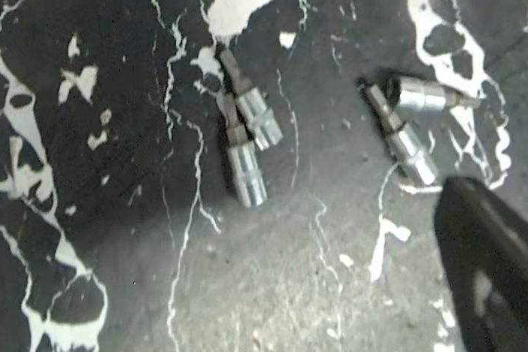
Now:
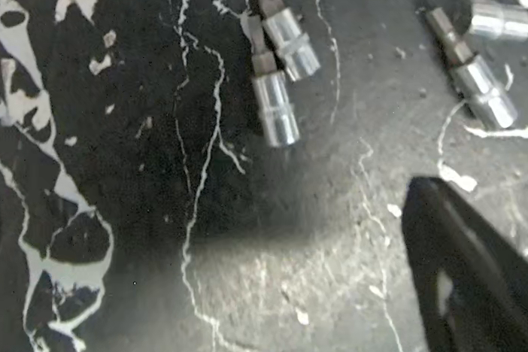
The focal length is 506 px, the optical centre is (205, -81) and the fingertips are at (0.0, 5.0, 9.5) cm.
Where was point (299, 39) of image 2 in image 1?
[265, 113]
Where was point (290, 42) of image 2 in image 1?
[258, 116]
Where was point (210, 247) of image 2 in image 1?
[192, 302]
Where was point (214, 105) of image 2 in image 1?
[195, 173]
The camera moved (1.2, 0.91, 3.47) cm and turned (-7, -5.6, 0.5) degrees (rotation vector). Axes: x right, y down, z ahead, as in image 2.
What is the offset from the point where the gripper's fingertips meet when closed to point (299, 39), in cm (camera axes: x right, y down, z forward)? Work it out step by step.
In image 1: (265, 113)
Lens distortion: small
Without the rotation = (265, 113) rotated by (7, 5.6, -0.5) degrees = (314, 47)
Parallax in x = 314 − 299 = 15 px
Pixels from centre = 314 − 205 = 109 px
Depth = (focal length × move right − pixels from centre × move ahead) ÷ parallax = (506 × 1.2 − 109 × 3.47) ÷ 15 = (607.2 − 378.23) ÷ 15 = 228.97 ÷ 15 = 15.3 cm
Right of the camera ≈ 2.9 cm
Down from the camera ≈ 3.4 cm
Offset = (right, down, depth) − fingertips = (2.9, 3.4, 15.3) − (0.0, 5.0, 9.5) = (2.9, -1.6, 5.8) cm
Between the fingers? no
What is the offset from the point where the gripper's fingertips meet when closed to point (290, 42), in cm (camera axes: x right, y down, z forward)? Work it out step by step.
In image 1: (258, 116)
Lens distortion: small
Without the rotation = (258, 116) rotated by (7, 5.6, -0.5) degrees = (307, 49)
Parallax in x = 307 − 290 = 17 px
Pixels from centre = 307 − 205 = 102 px
Depth = (focal length × move right − pixels from centre × move ahead) ÷ parallax = (506 × 1.2 − 102 × 3.47) ÷ 17 = (607.2 − 353.94) ÷ 17 = 253.26 ÷ 17 = 14.9 cm
Right of the camera ≈ 2.5 cm
Down from the camera ≈ 3.4 cm
Offset = (right, down, depth) − fingertips = (2.5, 3.4, 14.9) − (0.0, 5.0, 9.5) = (2.5, -1.6, 5.4) cm
Between the fingers? no
